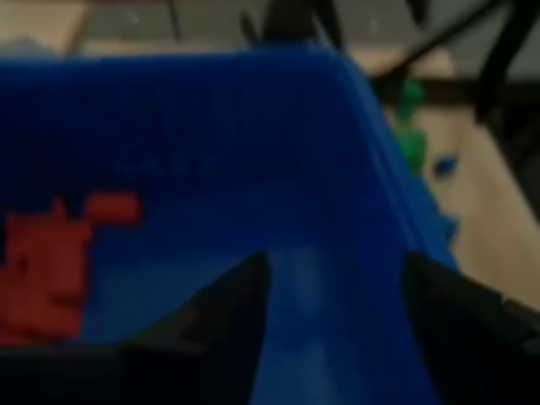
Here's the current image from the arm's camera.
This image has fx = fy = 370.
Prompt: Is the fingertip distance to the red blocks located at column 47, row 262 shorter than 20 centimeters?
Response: no

